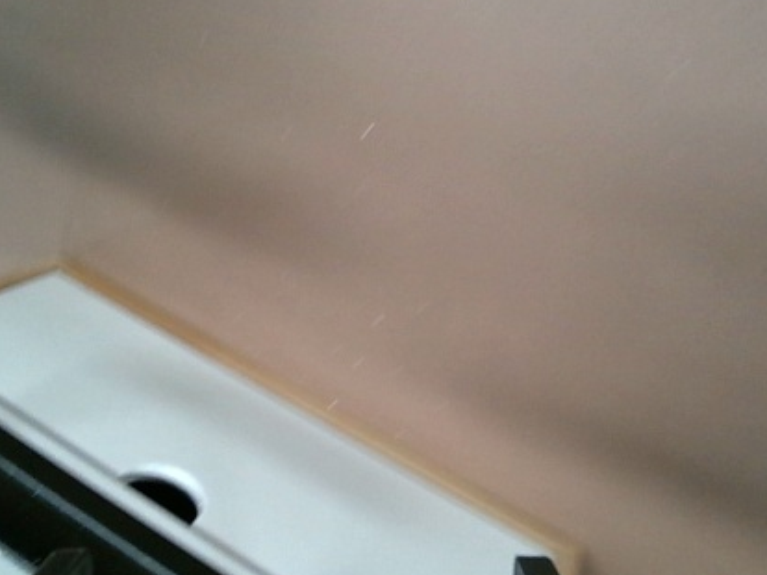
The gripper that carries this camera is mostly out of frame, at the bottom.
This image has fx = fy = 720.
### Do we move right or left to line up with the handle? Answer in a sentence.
I'm going with left.

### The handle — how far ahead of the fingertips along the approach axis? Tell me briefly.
Still 8.9 cm.

